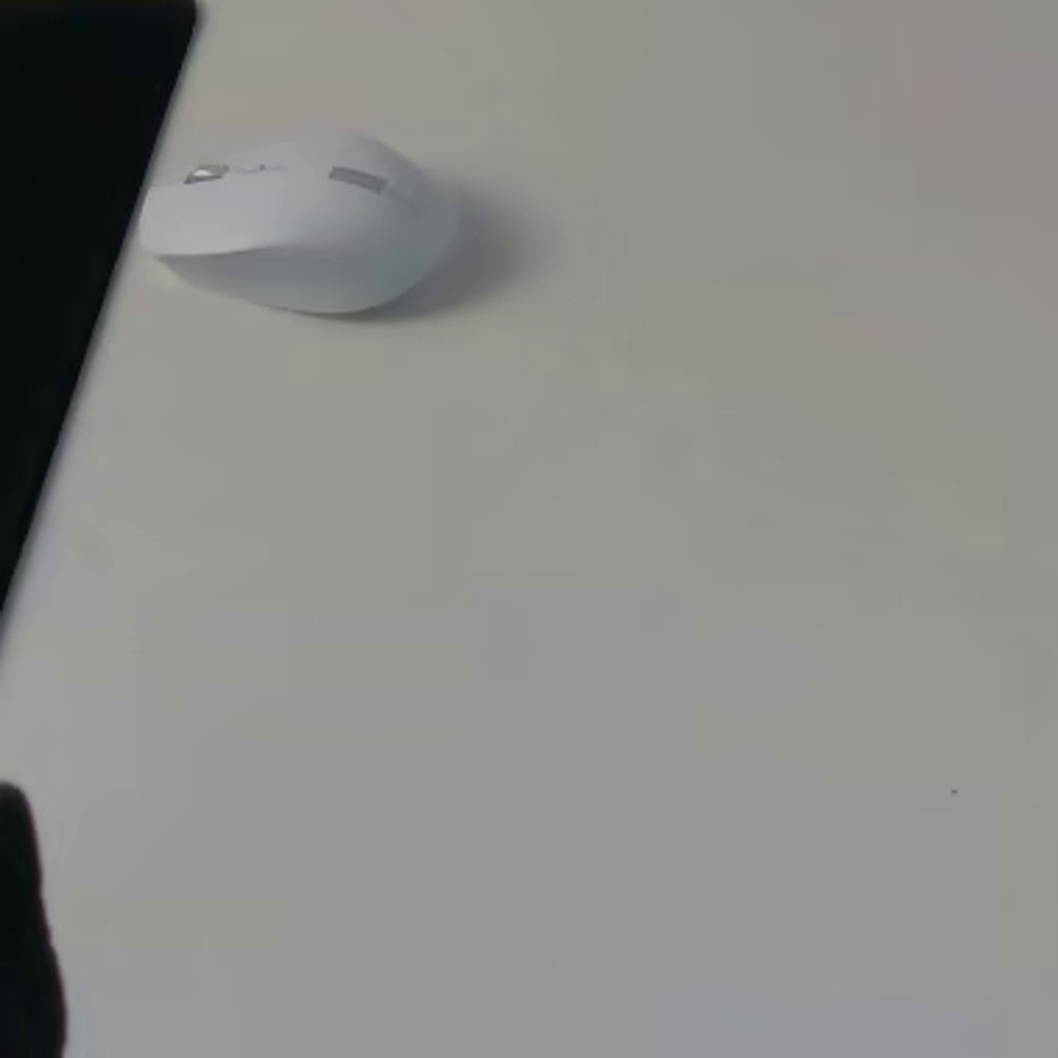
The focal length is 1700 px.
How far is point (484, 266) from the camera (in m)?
0.526
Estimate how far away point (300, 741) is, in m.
0.421
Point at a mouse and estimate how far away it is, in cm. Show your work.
Location: (330, 221)
Edge pixels: (140, 221), (453, 221)
Apparent span = 453 - 140 = 313 px
Real span: about 9.3 cm
Depth = focal length * real span / apparent span = 1700 * 9.3 / 313 = 50.5 cm
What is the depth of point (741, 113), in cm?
56.8
